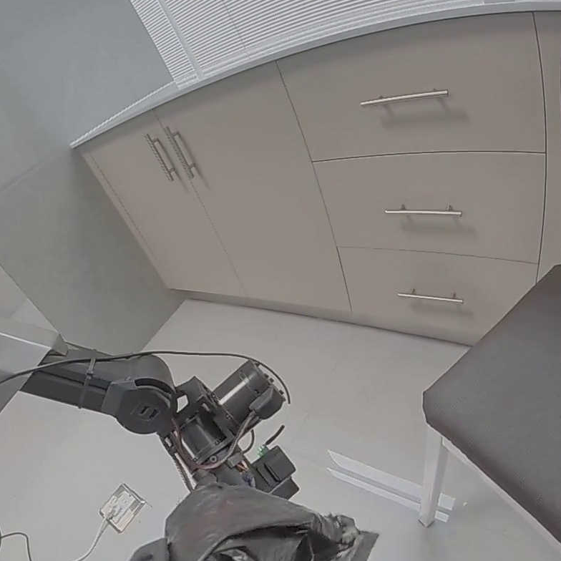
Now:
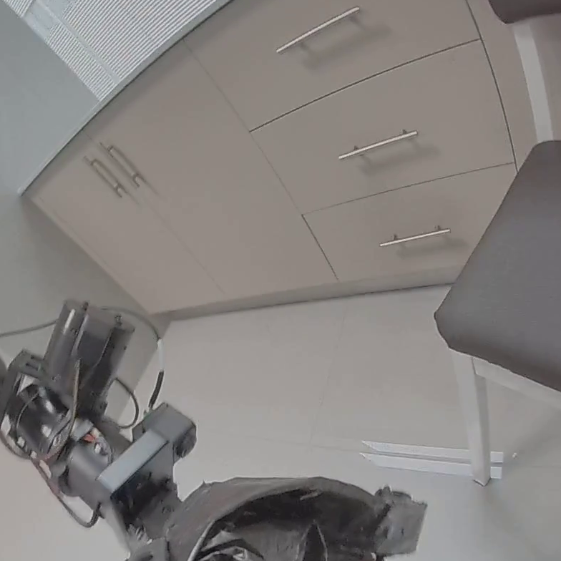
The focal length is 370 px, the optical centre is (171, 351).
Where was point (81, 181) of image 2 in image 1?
[137, 153]
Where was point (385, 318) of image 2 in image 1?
[383, 355]
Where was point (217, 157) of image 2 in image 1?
[275, 173]
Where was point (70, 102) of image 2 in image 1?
[139, 65]
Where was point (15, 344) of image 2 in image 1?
[38, 291]
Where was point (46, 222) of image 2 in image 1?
[91, 180]
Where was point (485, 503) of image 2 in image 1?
[422, 541]
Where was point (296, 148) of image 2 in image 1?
[350, 189]
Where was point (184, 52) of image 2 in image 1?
[275, 73]
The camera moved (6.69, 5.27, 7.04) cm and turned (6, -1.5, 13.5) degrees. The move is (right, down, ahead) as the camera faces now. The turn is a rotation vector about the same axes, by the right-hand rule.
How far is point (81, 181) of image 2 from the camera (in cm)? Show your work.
Match in image 1: (137, 153)
Lens distortion: too large to triangulate
Estimated depth ≈ 99.8 cm
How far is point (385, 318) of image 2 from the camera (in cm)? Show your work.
Match in image 1: (383, 355)
Lens distortion: too large to triangulate
Estimated depth ≈ 87.2 cm
